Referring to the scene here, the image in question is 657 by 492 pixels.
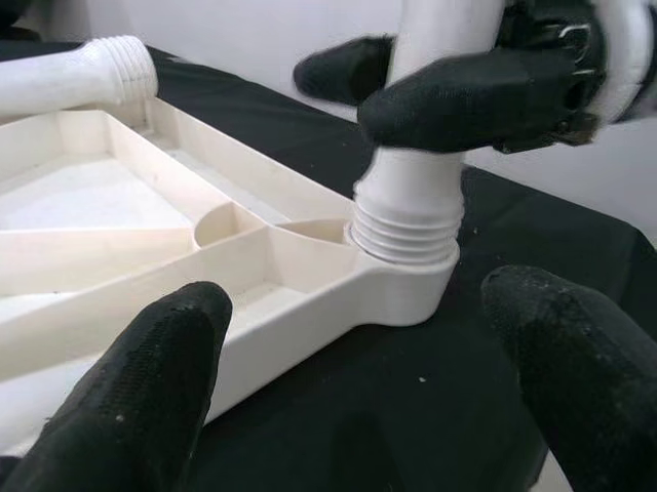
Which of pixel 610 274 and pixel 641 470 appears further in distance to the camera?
pixel 610 274

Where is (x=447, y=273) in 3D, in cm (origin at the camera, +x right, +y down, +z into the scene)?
(5.8, 1.4, 21.5)

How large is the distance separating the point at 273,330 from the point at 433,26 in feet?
0.425

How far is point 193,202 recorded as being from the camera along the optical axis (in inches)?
11.01

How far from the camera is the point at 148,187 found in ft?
1.053

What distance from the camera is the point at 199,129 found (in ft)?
1.174

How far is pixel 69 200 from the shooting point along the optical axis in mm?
295

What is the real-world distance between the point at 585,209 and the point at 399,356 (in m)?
0.270

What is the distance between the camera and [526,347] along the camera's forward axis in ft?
0.267

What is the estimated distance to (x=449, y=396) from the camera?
19.3 cm

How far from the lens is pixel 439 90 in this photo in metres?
0.115

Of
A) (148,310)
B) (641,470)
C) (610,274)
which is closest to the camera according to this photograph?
(641,470)

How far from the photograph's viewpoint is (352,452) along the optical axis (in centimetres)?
16.7

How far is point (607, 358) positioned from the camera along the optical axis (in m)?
0.064

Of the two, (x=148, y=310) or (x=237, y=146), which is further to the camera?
(x=237, y=146)

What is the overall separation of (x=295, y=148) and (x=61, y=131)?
0.672 ft

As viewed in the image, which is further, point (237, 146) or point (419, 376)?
point (237, 146)

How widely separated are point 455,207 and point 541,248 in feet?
0.499

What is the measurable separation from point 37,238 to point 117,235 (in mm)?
34

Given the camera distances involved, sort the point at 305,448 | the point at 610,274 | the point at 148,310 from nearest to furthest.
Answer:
the point at 148,310
the point at 305,448
the point at 610,274

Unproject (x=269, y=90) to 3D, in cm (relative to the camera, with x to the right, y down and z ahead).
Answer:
(-9.0, -21.9, 58.8)

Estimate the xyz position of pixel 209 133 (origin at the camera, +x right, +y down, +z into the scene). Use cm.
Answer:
(-10.3, -9.4, 34.9)
